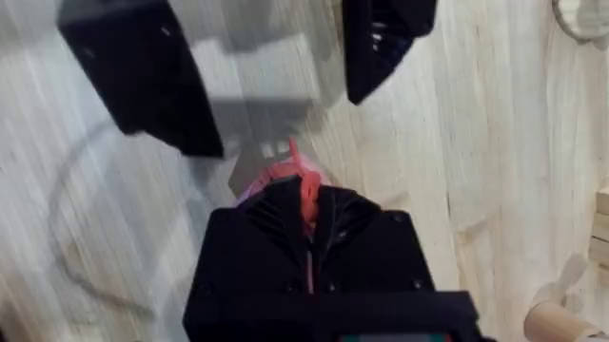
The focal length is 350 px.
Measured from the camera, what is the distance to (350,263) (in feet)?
0.458

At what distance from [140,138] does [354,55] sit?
17.8 centimetres

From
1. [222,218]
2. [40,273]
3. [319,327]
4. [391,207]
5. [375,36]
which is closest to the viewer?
[319,327]

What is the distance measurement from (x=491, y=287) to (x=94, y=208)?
1.368ft

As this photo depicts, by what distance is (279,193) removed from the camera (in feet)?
0.590

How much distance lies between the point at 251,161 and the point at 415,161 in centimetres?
16.2

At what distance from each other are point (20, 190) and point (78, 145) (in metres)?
0.052

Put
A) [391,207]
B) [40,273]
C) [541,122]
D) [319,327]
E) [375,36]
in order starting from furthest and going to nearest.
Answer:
[541,122], [391,207], [40,273], [375,36], [319,327]

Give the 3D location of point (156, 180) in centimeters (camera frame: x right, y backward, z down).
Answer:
(-12.4, -28.3, 1.1)

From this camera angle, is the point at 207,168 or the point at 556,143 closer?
the point at 207,168

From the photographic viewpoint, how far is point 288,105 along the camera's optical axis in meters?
0.302

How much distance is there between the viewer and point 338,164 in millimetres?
325

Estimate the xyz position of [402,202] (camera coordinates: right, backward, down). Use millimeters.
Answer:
(95, -352, 37)

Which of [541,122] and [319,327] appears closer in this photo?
[319,327]

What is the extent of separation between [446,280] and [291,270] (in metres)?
0.309

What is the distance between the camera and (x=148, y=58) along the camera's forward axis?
0.476ft

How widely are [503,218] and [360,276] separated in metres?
0.327

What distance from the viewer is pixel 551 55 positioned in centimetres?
37.2

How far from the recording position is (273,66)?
0.961 ft

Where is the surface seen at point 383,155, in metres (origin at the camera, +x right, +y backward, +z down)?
(0.072, -0.336, -0.010)

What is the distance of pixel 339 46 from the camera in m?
0.305

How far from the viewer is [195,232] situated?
11.77 inches

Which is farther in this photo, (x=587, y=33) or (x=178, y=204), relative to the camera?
(x=587, y=33)
